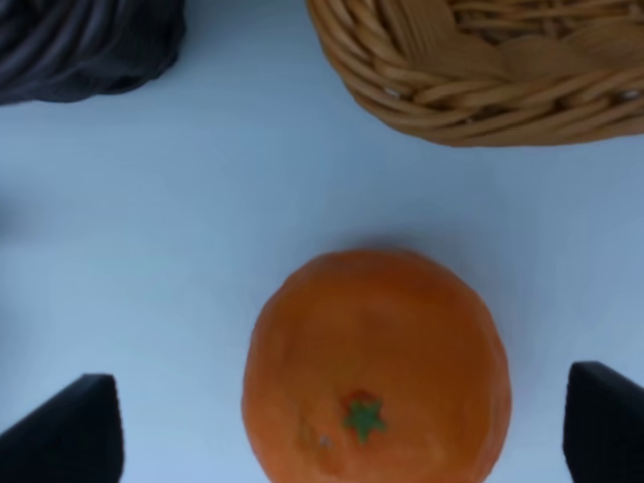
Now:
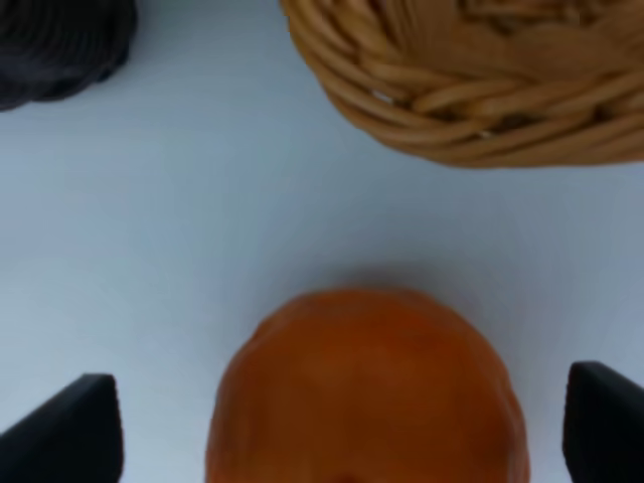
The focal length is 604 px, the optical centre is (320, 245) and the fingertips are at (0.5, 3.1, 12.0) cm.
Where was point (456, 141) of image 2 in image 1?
[446, 125]
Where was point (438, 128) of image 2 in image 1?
[432, 115]
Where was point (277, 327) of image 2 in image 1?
[301, 279]
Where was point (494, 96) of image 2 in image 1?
[476, 91]
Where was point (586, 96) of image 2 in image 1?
[548, 91]
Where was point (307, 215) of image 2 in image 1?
[326, 192]
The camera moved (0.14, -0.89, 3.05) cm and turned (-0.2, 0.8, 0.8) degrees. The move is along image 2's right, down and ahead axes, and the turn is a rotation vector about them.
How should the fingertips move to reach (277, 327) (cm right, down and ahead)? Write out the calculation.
Match in image 1: (301, 279)
Lens distortion: small
Corrected for the turn = (301, 279) rotated by (0.2, -0.8, -0.8) degrees = (293, 277)
Parallax in y = 277 - 327 = -50 px
Pixels from centre = 277 - 245 = 32 px
Depth = (focal length * move down - pixels from centre * move ahead) / parallax = (604 * (-0.89) - 32 * 3.05) / (-50) = (-537.56 - 97.6) / (-50) = -635.16 / (-50) = 12.7 cm
Right of the camera = (x - centre x) * depth / focal length = (277 - 320) * 12.7 / 604 = -0.9 cm
Down from the camera = (y - centre y) * depth / focal length = (327 - 245) * 12.7 / 604 = 1.7 cm
From the fingertips = (right, down, depth) - fingertips = (-0.9, 1.7, 12.7) - (0.5, 3.1, 12.0) = (-1.4, -1.4, 0.7) cm
Is that point where the fingertips would close? maybe
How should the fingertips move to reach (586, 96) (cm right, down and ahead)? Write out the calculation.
Match in image 1: (548, 91)
Lens distortion: small
Corrected for the turn = (548, 91) rotated by (0.2, -0.8, -0.8) degrees = (536, 86)
Parallax in x = 536 - 586 = -50 px
Pixels from centre = 536 - 320 = 216 px
Depth = (focal length * move right - pixels from centre * move ahead) / parallax = (604 * 0.14 - 216 * 3.05) / (-50) = (84.56 - 658.8) / (-50) = -574.24 / (-50) = 11.5 cm
Right of the camera = (x - centre x) * depth / focal length = (586 - 320) * 11.5 / 604 = 5.1 cm
Down from the camera = (y - centre y) * depth / focal length = (96 - 245) * 11.5 / 604 = -2.8 cm
From the fingertips = (right, down, depth) - fingertips = (5.1, -2.8, 11.5) - (0.5, 3.1, 12.0) = (4.6, -5.9, -0.5) cm
Is that point where the fingertips would close? no
